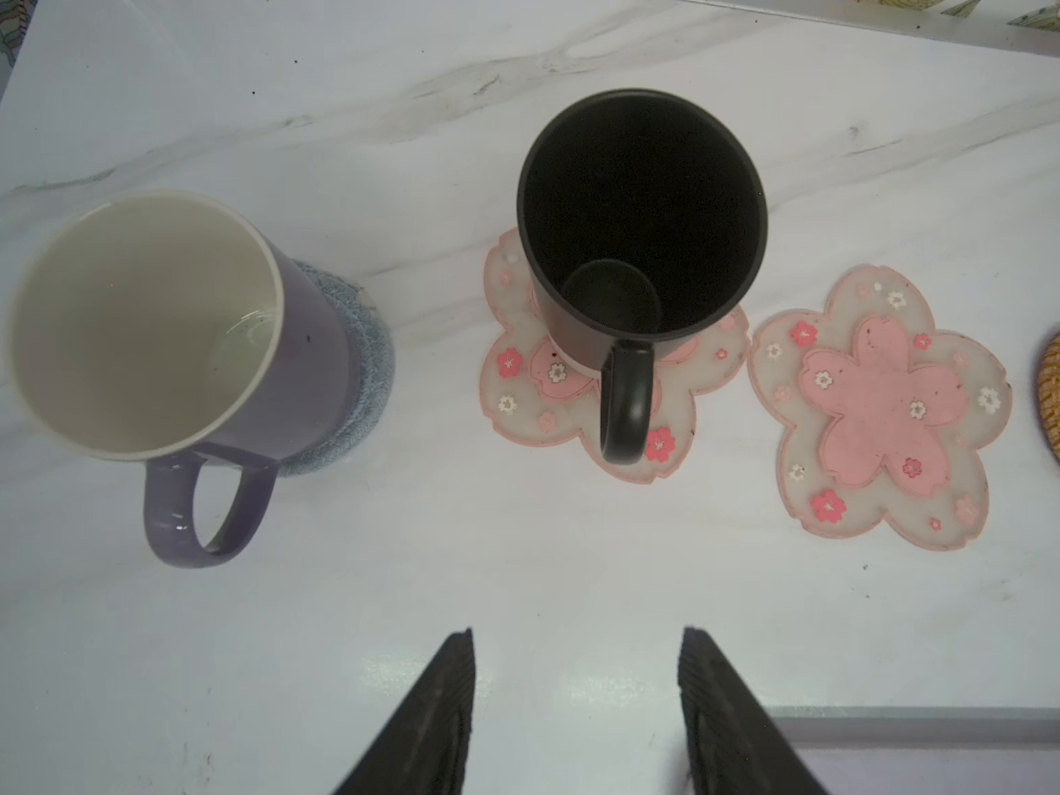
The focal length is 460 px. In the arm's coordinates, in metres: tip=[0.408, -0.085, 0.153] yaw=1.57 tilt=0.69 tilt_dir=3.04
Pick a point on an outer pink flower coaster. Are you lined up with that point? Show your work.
Outer pink flower coaster: at (519, 398)
Going straight down, the gripper lands at: (557, 570)
Error right in the picture ≈ -0.021 m
Error up in the picture ≈ 0.083 m
Picture right, in the arm's axes = (cos(yaw), sin(yaw)) = (cos(1.57), sin(1.57)) = (0.001, 1.000)
Picture up, in the arm's axes = (-sin(yaw), cos(yaw)) = (-1.000, 0.001)
Move = error right * picture right + error up * picture up = -0.021 * (0.001, 1.000) + 0.083 * (-1.000, 0.001) = (-0.083, -0.021) m
New position = tip + move = (0.408, -0.085) + (-0.083, -0.021) = (0.325, -0.106) m
Distance to move = sqrt((-0.083)^2 + (-0.021)^2) = 0.086 m
Lined up (within 0.02 m)? 0.086 >= 0.02, so no
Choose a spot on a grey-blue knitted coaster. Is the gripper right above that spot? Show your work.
Grey-blue knitted coaster: at (372, 353)
Going straight down, the gripper lands at: (557, 570)
Error right in the picture ≈ -0.098 m
Error up in the picture ≈ 0.103 m
Picture right, in the arm's axes = (cos(yaw), sin(yaw)) = (cos(1.57), sin(1.57)) = (0.001, 1.000)
Picture up, in the arm's axes = (-sin(yaw), cos(yaw)) = (-1.000, 0.001)
Move = error right * picture right + error up * picture up = -0.098 * (0.001, 1.000) + 0.103 * (-1.000, 0.001) = (-0.103, -0.098) m
New position = tip + move = (0.408, -0.085) + (-0.103, -0.098) = (0.305, -0.183) m
Distance to move = sqrt((-0.103)^2 + (-0.098)^2) = 0.142 m
Lined up (within 0.02 m)? 0.142 >= 0.02, so no
